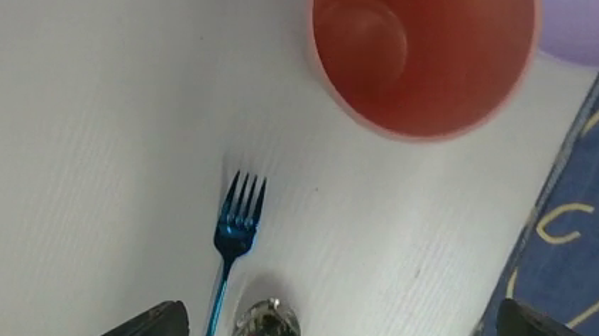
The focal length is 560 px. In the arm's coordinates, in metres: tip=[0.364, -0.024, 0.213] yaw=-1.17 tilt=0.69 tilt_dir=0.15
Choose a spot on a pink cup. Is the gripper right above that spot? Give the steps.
Pink cup: at (425, 3)
Where the gripper would land: (282, 214)
Offset right in the image ≈ 0.070 m
Offset up in the image ≈ 0.112 m
Image right, in the arm's axes = (cos(yaw), sin(yaw)) = (cos(-1.17), sin(-1.17)) = (0.390, -0.921)
Image up, in the arm's axes = (-sin(yaw), cos(yaw)) = (0.921, 0.390)
Move = offset right × image right + offset up × image up = 0.070 × (0.390, -0.921) + 0.112 × (0.921, 0.390) = (0.130, -0.021) m
New position = tip + move = (0.364, -0.024) + (0.130, -0.021) = (0.494, -0.045) m
Distance to move = √(0.130² + (-0.021)²) = 0.132 m
Lined up (within 0.02 m)? 0.132 ≥ 0.02, so no
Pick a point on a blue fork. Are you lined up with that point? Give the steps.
Blue fork: at (239, 219)
Where the gripper would land: (282, 214)
Offset right in the image ≈ -0.026 m
Offset up in the image ≈ -0.001 m
Image right, in the arm's axes = (cos(yaw), sin(yaw)) = (cos(-1.17), sin(-1.17)) = (0.390, -0.921)
Image up, in the arm's axes = (-sin(yaw), cos(yaw)) = (0.921, 0.390)
Move = offset right × image right + offset up × image up = -0.026 × (0.390, -0.921) + (-0.001) × (0.921, 0.390) = (-0.011, 0.024) m
New position = tip + move = (0.364, -0.024) + (-0.011, 0.024) = (0.353, 0.000) m
Distance to move = √((-0.011)² + 0.024²) = 0.026 m
Lined up (within 0.02 m)? 0.026 ≥ 0.02, so no
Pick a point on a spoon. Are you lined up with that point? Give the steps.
Spoon: at (267, 329)
Where the gripper would land: (282, 214)
Offset right in the image ≈ -0.013 m
Offset up in the image ≈ -0.063 m
Image right, in the arm's axes = (cos(yaw), sin(yaw)) = (cos(-1.17), sin(-1.17)) = (0.390, -0.921)
Image up, in the arm's axes = (-sin(yaw), cos(yaw)) = (0.921, 0.390)
Move = offset right × image right + offset up × image up = -0.013 × (0.390, -0.921) + (-0.063) × (0.921, 0.390) = (-0.063, -0.013) m
New position = tip + move = (0.364, -0.024) + (-0.063, -0.013) = (0.301, -0.037) m
Distance to move = √((-0.063)² + (-0.013)²) = 0.064 m
Lined up (within 0.02 m)? 0.064 ≥ 0.02, so no
